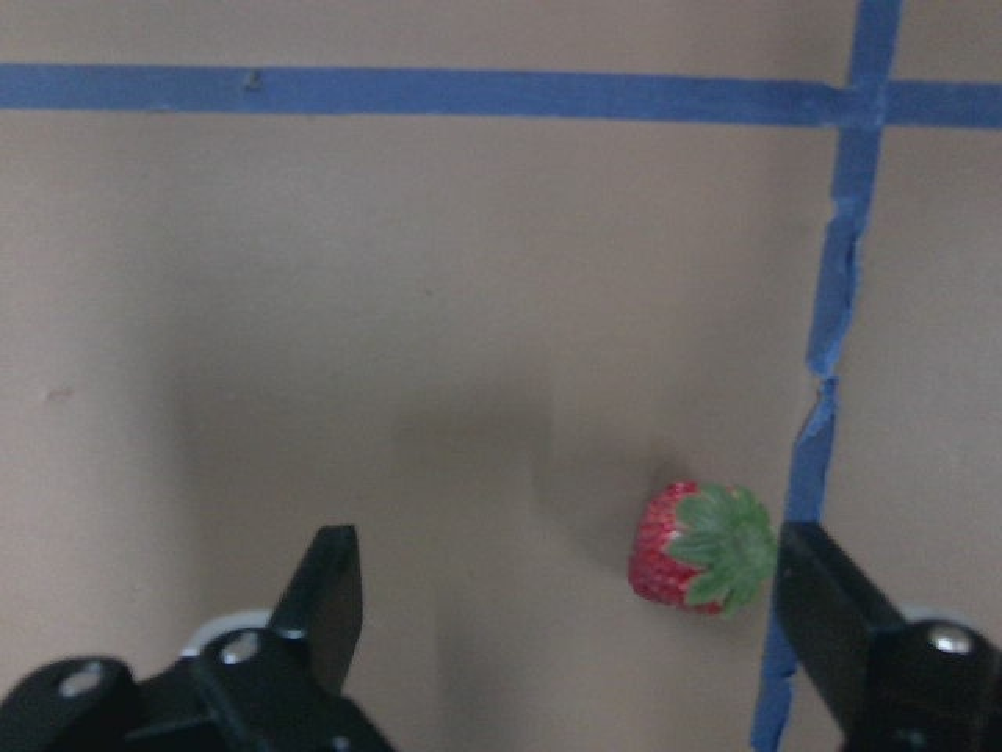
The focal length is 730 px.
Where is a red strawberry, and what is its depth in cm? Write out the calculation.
Location: (705, 547)
Endpoints: (690, 610), (721, 486)
Span in pixels = √((721 − 690)² + (610 − 486)²) = 128 px
Actual span ≈ 2.9 cm
Depth = focal length × actual span / span in pixels = 730 × 2.9 / 128 = 16.5 cm
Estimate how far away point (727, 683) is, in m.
0.197
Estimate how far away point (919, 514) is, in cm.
18.6
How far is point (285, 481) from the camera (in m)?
0.184
